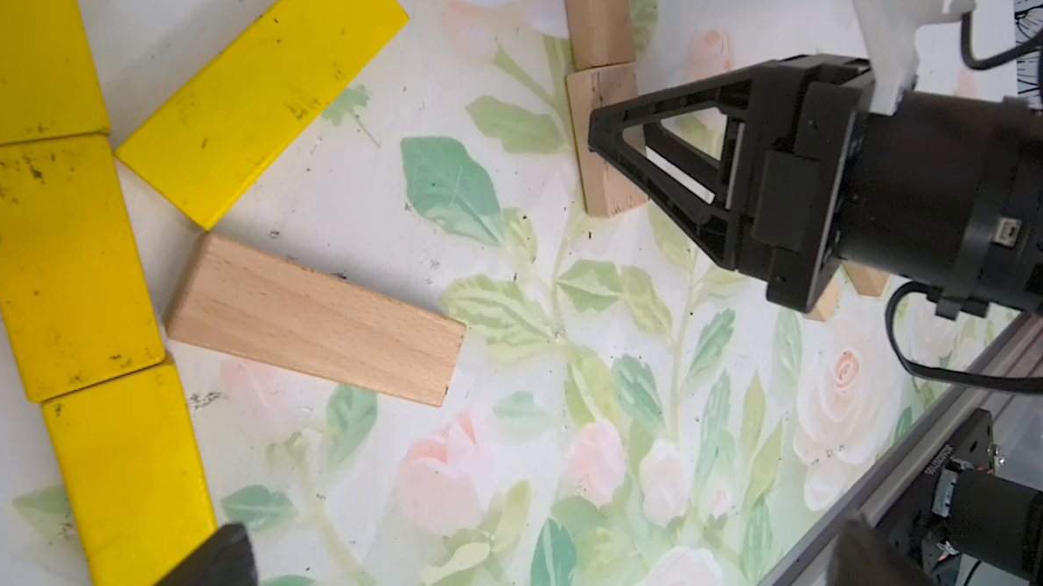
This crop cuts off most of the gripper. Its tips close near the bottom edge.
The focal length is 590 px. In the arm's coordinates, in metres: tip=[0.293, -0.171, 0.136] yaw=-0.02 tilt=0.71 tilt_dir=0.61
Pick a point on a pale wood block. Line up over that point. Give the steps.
Pale wood block: at (255, 306)
Going straight down, the gripper lands at: (344, 372)
Offset right in the picture ≈ -0.024 m
Offset up in the picture ≈ 0.023 m
Picture right, in the arm's axes = (cos(yaw), sin(yaw)) = (cos(-0.02), sin(-0.02)) = (1.000, -0.020)
Picture up, in the arm's axes = (-sin(yaw), cos(yaw)) = (0.020, 1.000)
Move = offset right × picture right + offset up × picture up = -0.024 × (1.000, -0.020) + 0.023 × (0.020, 1.000) = (-0.024, 0.023) m
Target = tip + move = (0.293, -0.171) + (-0.024, 0.023) = (0.269, -0.148) m
Distance to move = √((-0.024)² + 0.023²) = 0.033 m
Lined up before moving (within 0.02 m)? 0.033 ≥ 0.02, so no
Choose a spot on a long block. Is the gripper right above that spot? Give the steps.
Long block: at (57, 240)
Going straight down, the gripper lands at: (344, 372)
Offset right in the picture ≈ -0.069 m
Offset up in the picture ≈ 0.044 m
Picture right, in the arm's axes = (cos(yaw), sin(yaw)) = (cos(-0.02), sin(-0.02)) = (1.000, -0.020)
Picture up, in the arm's axes = (-sin(yaw), cos(yaw)) = (0.020, 1.000)
Move = offset right × picture right + offset up × picture up = -0.069 × (1.000, -0.020) + 0.044 × (0.020, 1.000) = (-0.068, 0.045) m
Target = tip + move = (0.293, -0.171) + (-0.068, 0.045) = (0.225, -0.126) m
Distance to move = √((-0.068)² + 0.045²) = 0.082 m
Lined up (within 0.02 m)? 0.082 ≥ 0.02, so no
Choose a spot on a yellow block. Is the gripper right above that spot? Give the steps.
Yellow block: at (227, 124)
Going straight down, the gripper lands at: (344, 372)
Offset right in the picture ≈ -0.030 m
Offset up in the picture ≈ 0.072 m
Picture right, in the arm's axes = (cos(yaw), sin(yaw)) = (cos(-0.02), sin(-0.02)) = (1.000, -0.020)
Picture up, in the arm's axes = (-sin(yaw), cos(yaw)) = (0.020, 1.000)
Move = offset right × picture right + offset up × picture up = -0.030 × (1.000, -0.020) + 0.072 × (0.020, 1.000) = (-0.029, 0.073) m
Target = tip + move = (0.293, -0.171) + (-0.029, 0.073) = (0.264, -0.098) m
Distance to move = √((-0.029)² + 0.073²) = 0.079 m
Lined up (within 0.02 m)? 0.079 ≥ 0.02, so no
